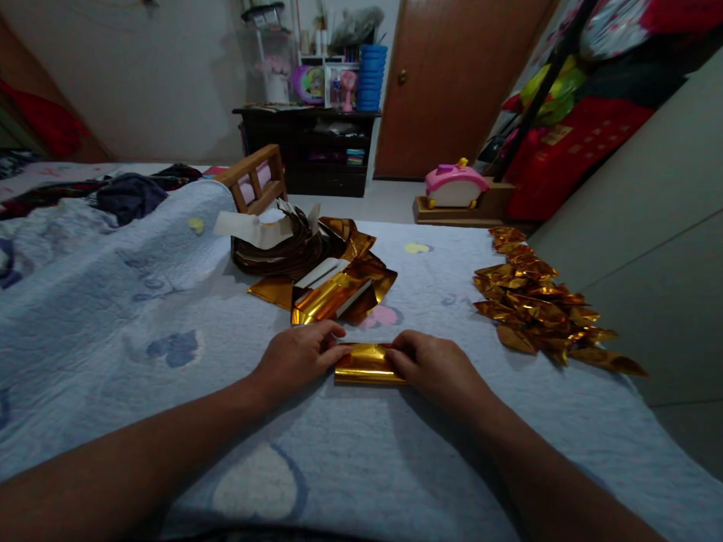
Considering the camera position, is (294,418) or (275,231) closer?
(294,418)

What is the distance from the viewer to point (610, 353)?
0.349 meters

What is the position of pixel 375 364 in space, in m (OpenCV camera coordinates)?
(0.017, 0.164, 0.322)

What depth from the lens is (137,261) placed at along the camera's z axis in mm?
363

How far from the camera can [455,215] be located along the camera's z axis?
1.165 meters

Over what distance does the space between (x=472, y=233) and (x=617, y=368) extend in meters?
0.385

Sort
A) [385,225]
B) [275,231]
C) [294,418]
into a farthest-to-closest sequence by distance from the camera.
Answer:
[385,225]
[275,231]
[294,418]

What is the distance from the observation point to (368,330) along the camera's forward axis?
1.168 ft

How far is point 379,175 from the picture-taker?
2.352 meters

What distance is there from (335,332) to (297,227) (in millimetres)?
232

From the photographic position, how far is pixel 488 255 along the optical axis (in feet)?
1.772

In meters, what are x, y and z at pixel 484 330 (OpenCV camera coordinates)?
(0.178, 0.116, 0.377)

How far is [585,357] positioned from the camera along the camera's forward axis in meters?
0.355

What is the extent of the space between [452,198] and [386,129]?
143.6cm

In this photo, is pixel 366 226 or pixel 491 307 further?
pixel 366 226

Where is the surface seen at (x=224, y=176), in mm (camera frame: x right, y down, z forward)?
(-368, -336, 599)

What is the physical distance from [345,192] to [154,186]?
1.550m

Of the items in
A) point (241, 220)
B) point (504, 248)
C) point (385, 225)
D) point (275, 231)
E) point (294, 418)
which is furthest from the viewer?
point (385, 225)

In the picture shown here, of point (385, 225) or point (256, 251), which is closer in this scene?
point (256, 251)

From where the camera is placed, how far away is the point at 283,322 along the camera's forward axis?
355mm

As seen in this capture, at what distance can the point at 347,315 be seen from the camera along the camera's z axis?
0.367m

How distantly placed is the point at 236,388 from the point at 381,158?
2.493 meters

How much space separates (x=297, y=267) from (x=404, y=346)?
240 millimetres
